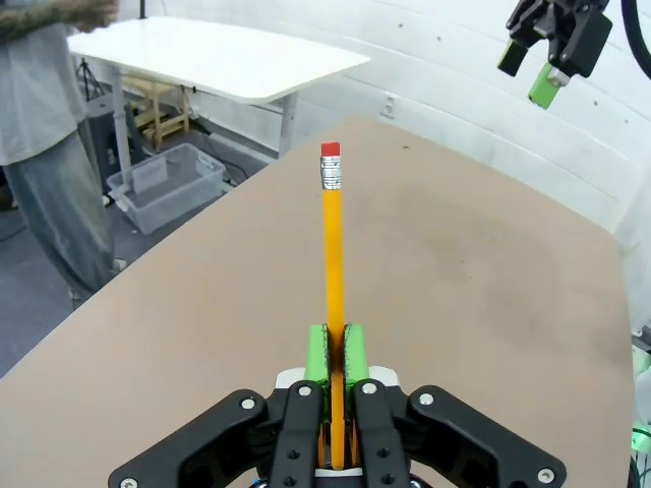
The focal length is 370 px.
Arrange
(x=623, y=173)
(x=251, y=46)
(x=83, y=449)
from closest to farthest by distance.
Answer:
(x=83, y=449) → (x=251, y=46) → (x=623, y=173)

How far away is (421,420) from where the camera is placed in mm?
91

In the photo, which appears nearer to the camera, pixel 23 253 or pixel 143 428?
pixel 143 428

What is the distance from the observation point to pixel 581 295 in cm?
41.8

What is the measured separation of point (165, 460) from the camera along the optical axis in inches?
2.85

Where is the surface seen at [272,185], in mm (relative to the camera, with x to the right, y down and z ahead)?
(-72, -86, 492)

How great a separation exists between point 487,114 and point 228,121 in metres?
1.620

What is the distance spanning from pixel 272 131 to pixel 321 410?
2.195 metres

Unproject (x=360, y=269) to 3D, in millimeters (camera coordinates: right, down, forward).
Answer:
(39, 23, 400)

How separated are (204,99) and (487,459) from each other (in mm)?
2598

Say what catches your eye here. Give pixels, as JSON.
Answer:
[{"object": "pencil", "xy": [333, 234]}]

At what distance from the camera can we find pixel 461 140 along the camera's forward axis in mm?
1499

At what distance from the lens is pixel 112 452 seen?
0.733 ft

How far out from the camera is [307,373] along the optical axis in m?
0.115

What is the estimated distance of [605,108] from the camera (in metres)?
1.073

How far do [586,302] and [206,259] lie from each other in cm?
48.5

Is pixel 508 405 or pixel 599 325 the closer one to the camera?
pixel 508 405

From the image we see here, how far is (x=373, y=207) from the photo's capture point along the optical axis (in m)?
0.484
